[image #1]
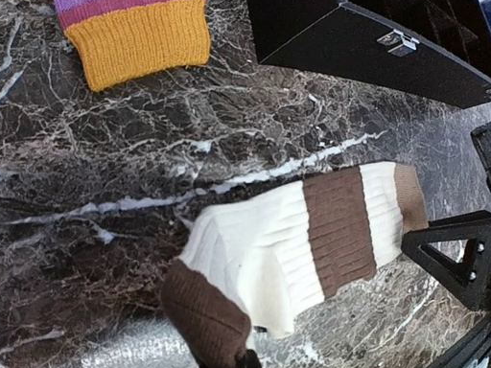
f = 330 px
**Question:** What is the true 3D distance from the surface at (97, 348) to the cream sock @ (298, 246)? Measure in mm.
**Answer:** About 129 millimetres

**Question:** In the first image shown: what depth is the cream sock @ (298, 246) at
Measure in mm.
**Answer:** About 199 millimetres

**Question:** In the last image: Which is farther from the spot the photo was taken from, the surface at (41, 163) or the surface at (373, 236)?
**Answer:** The surface at (373, 236)

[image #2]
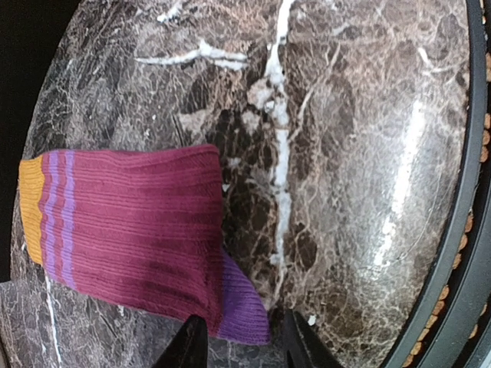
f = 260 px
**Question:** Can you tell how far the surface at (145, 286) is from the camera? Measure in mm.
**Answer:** About 111 millimetres

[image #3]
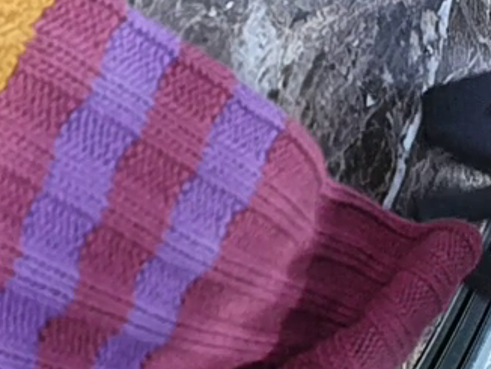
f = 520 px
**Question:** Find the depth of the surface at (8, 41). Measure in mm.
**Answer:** About 54 millimetres

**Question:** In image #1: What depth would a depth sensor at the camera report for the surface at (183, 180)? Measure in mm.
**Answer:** About 171 millimetres

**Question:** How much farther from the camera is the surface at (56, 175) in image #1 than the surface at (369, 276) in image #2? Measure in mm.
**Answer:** 42 millimetres

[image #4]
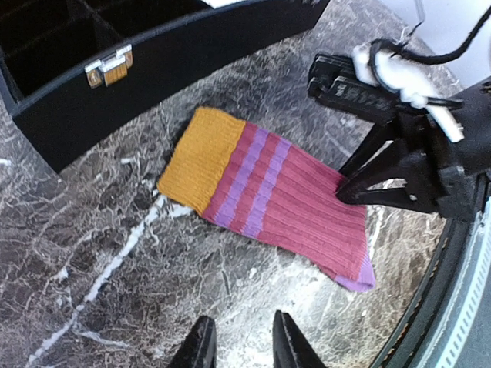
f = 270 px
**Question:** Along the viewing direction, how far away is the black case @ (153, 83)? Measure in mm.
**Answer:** About 179 millimetres

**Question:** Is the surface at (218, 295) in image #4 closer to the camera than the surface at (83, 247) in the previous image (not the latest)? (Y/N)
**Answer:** N

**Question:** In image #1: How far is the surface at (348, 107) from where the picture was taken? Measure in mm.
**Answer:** About 247 millimetres

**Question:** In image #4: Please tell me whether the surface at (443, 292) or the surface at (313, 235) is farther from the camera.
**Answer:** The surface at (443, 292)

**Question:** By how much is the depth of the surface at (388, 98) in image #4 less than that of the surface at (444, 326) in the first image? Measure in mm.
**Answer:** 178 millimetres

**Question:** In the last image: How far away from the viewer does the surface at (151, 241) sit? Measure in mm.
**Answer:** About 167 millimetres

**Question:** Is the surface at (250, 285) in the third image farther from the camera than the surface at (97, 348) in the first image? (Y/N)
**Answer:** N

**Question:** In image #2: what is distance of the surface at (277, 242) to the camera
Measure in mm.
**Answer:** About 109 millimetres

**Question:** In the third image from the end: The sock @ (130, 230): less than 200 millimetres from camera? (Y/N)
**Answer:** Y

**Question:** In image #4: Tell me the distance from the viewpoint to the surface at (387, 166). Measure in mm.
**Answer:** About 153 millimetres

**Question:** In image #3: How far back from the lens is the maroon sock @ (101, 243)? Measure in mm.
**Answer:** About 65 millimetres

